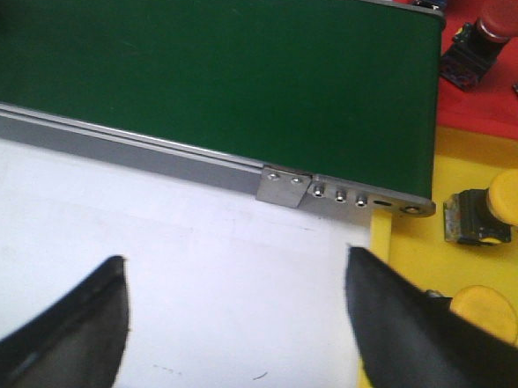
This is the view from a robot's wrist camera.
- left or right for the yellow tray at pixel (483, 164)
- right
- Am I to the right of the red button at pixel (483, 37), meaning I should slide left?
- no
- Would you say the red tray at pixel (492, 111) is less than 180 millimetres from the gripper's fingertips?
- no
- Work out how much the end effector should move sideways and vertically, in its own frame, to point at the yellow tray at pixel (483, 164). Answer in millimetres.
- right 202 millimetres, then down 54 millimetres
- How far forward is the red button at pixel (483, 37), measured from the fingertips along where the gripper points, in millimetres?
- 255 millimetres
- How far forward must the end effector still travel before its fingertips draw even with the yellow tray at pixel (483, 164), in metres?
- 0.243 metres
